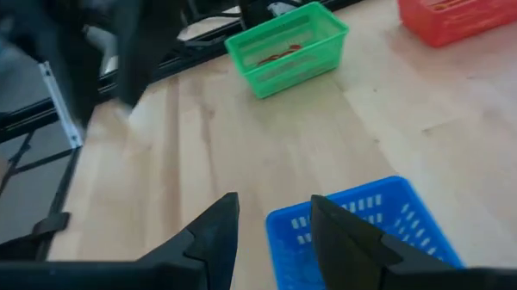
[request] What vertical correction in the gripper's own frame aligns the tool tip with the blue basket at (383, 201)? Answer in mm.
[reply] down 58 mm
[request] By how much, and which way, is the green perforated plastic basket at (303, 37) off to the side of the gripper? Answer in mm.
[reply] right 75 mm
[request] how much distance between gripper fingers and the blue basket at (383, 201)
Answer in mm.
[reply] 152 mm
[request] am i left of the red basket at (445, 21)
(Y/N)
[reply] Y
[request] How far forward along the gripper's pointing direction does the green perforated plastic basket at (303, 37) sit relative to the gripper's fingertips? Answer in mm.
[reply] 392 mm
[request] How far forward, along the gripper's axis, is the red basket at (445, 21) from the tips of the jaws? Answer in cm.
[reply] 27.4 cm
